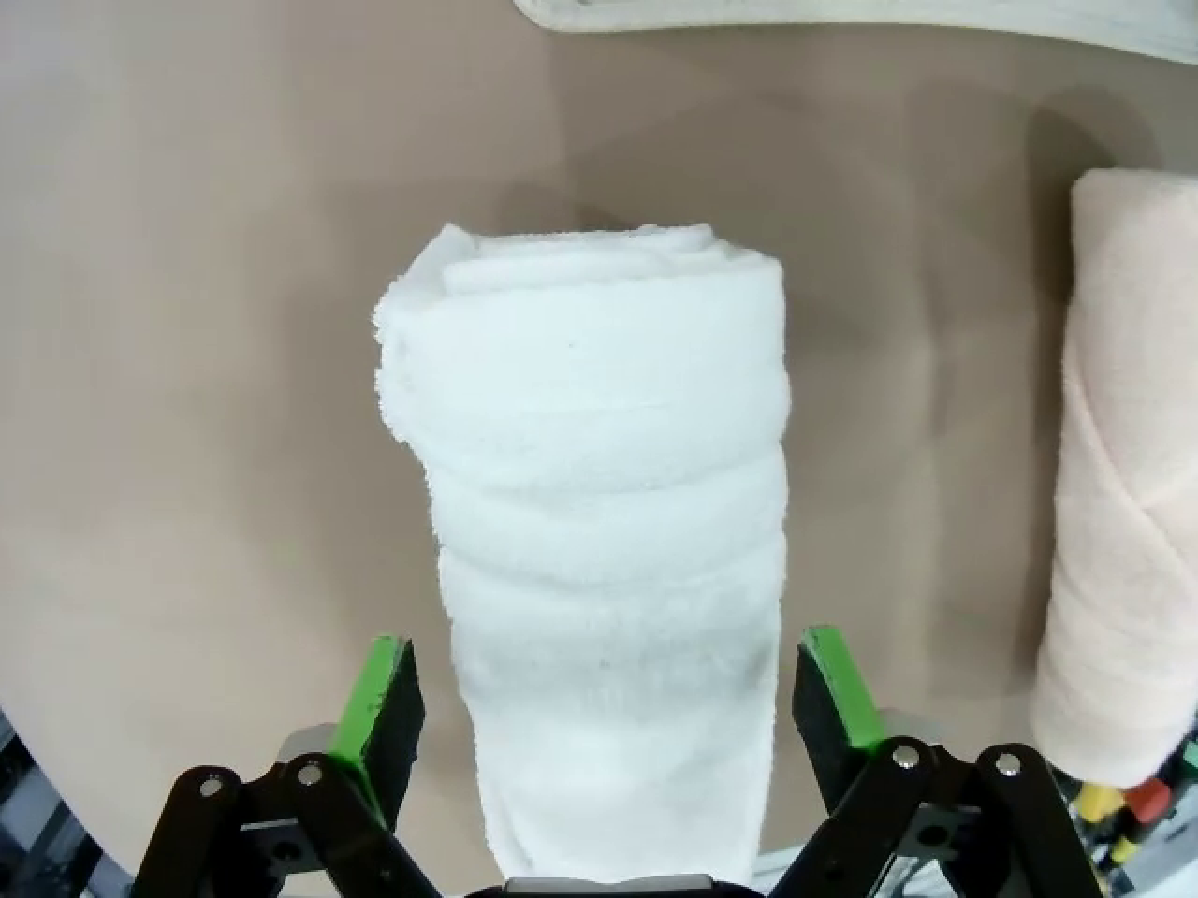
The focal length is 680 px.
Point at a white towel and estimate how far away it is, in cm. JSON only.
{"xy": [601, 560], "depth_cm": 12.3}
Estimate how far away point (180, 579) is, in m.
0.200
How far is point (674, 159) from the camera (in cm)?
16.8
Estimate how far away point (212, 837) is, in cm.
7.5
